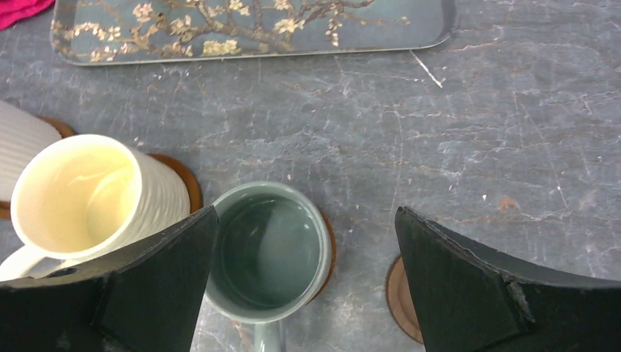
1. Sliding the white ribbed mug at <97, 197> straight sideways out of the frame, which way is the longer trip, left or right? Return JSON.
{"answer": "right"}
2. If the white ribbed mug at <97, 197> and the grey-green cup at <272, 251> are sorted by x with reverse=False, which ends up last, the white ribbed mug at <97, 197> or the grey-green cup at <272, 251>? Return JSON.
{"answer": "the grey-green cup"}
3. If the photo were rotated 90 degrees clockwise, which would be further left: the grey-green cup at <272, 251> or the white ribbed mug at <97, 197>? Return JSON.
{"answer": "the grey-green cup"}
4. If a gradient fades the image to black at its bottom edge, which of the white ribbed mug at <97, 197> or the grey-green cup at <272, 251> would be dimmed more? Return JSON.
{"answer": "the grey-green cup"}
